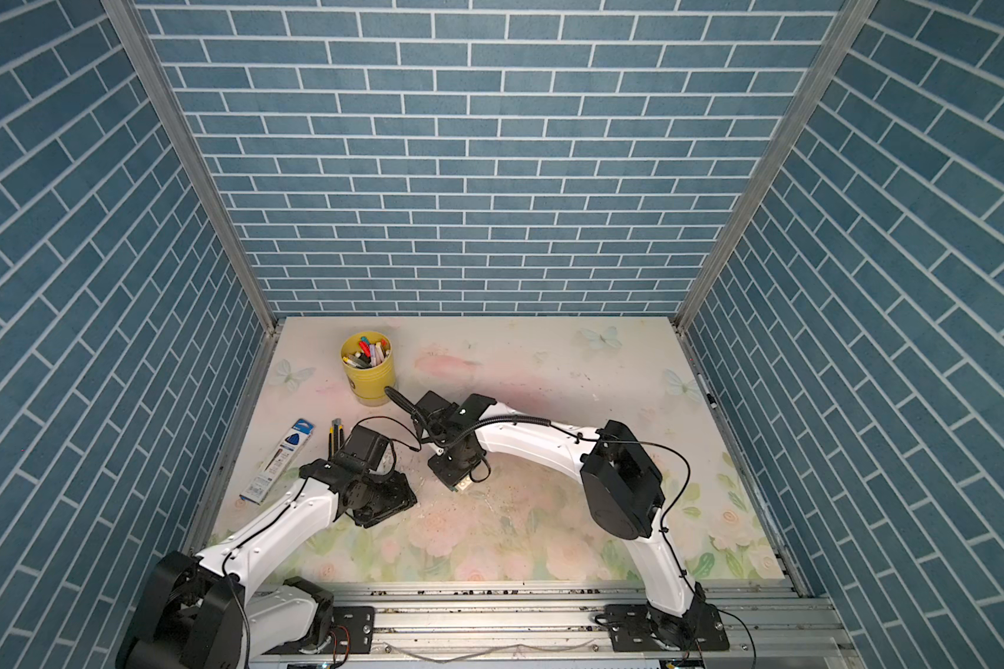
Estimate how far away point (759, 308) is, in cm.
97.0
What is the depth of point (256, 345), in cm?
122.1
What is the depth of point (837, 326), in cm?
76.7
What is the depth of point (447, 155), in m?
0.905
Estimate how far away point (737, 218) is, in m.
0.999
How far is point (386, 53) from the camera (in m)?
0.765
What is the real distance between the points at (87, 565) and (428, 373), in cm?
72.3
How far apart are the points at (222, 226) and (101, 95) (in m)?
0.332
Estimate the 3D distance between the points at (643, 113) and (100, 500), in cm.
117.0
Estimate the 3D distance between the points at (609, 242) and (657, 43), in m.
0.412
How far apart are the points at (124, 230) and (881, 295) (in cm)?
124.1
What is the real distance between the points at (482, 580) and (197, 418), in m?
0.683
